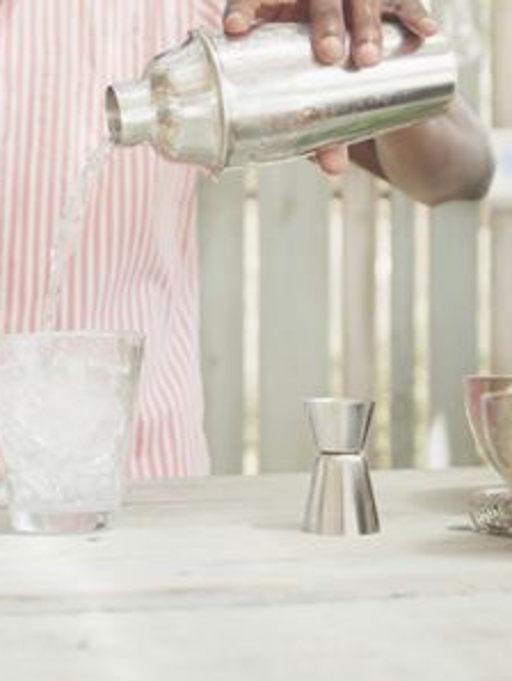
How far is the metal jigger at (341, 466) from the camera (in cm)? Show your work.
Endpoints: (341, 397), (341, 535)
Physical size ≈ 10.0 cm
Size in pixels = 535 - 397 = 138 px
Focal length ≈ 1490 px
Depth = focal length × physical size / size in pixels = 1490 × 10.0 / 138 = 108.0 cm
